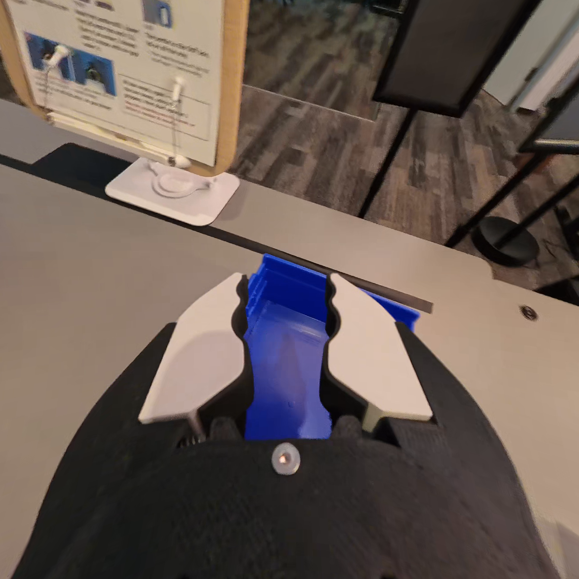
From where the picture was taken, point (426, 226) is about 1.621 m away.
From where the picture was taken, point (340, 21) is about 4.028 m away.
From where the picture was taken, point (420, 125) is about 2.392 m away.
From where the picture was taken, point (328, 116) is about 2.257 m away.
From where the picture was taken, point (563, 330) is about 0.464 m away.
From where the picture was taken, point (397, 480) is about 0.047 m away.
